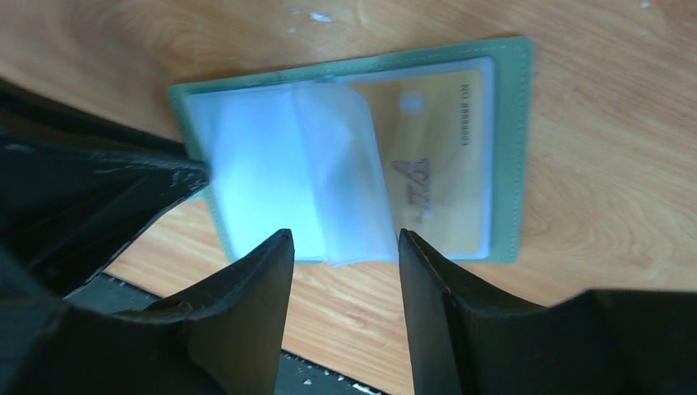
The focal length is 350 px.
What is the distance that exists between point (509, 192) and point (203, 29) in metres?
0.154

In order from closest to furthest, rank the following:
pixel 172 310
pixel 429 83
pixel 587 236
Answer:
pixel 172 310 → pixel 429 83 → pixel 587 236

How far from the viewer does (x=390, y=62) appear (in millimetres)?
143

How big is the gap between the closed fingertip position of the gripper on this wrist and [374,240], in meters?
0.036

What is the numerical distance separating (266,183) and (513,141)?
4.56 inches

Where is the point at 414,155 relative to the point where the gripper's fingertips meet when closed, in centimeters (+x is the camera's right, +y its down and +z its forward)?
(3.2, -3.5, 0.8)

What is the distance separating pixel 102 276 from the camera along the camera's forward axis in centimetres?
25.1

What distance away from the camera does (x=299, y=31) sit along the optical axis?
0.146 meters

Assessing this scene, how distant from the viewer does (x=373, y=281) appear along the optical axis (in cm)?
20.4

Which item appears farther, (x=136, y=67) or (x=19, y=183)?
(x=136, y=67)

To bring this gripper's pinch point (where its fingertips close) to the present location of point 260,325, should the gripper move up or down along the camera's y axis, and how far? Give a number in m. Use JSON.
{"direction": "down", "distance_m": 0.017}

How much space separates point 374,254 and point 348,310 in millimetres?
54

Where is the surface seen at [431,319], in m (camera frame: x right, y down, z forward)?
(0.022, 0.031, 0.088)

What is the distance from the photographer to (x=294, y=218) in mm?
184

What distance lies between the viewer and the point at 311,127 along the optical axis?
0.159 m

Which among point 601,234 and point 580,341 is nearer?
point 580,341

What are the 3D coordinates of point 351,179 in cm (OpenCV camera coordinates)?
(0.3, -0.7, 16.8)

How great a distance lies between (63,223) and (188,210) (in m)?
0.081

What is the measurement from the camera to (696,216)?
0.151m

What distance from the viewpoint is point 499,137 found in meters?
0.148

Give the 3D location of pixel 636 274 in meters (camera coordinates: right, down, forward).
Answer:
(0.142, 0.038, 0.169)

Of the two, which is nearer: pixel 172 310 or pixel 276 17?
pixel 172 310

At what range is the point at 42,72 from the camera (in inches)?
7.07

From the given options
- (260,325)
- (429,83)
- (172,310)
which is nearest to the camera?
(172,310)

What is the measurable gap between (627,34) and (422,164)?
8.6cm

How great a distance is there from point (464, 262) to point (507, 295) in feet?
0.361

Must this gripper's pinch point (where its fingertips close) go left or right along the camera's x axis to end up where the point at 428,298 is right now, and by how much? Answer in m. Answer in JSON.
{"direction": "right", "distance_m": 0.022}
